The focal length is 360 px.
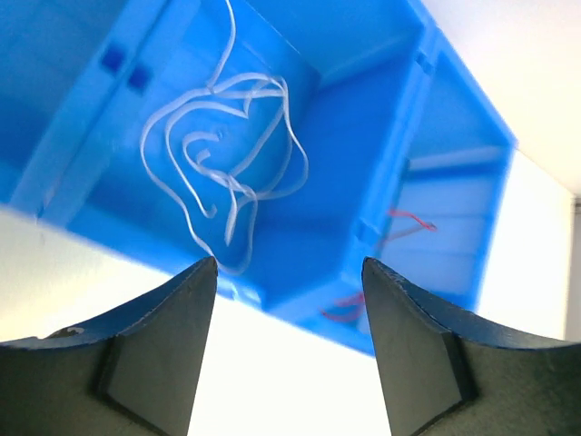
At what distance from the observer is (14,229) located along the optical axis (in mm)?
201

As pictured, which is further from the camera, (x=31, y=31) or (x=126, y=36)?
(x=31, y=31)

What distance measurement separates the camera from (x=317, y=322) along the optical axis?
0.27 metres

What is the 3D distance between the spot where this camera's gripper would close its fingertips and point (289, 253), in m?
0.10

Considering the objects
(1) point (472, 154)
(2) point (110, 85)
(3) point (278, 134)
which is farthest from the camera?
(1) point (472, 154)

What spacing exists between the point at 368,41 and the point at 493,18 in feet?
0.50

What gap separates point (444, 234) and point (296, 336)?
0.17 metres

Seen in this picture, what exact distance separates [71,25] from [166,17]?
0.12m

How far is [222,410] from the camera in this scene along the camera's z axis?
27.7 centimetres

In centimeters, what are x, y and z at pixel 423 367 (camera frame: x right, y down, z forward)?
(3.1, 3.3, 8.2)

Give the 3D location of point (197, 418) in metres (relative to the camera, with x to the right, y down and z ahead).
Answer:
(-0.071, 0.146, 0.265)

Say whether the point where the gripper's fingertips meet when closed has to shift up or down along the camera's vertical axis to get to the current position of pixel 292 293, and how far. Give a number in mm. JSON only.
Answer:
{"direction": "down", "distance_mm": 27}

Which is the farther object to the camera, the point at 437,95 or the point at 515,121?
the point at 515,121

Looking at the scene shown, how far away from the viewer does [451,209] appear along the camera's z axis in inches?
13.71

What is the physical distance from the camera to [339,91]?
0.987 feet

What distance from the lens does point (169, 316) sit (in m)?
0.09

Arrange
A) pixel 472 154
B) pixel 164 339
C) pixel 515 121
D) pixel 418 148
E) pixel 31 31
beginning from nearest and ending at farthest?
pixel 164 339
pixel 31 31
pixel 472 154
pixel 418 148
pixel 515 121

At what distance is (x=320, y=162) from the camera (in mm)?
273

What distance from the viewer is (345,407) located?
0.35 metres

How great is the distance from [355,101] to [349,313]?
0.20 m

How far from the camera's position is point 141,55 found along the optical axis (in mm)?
138

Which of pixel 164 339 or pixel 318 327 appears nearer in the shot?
pixel 164 339

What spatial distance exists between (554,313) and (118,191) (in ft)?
2.61

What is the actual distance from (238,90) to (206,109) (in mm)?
33

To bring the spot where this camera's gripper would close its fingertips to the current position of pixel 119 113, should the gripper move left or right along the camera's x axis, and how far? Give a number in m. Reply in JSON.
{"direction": "left", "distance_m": 0.064}

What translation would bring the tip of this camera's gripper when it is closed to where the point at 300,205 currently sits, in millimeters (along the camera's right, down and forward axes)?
(8, -30, 114)

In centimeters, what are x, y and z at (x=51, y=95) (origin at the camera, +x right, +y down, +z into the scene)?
(-14.4, -7.6, 21.0)
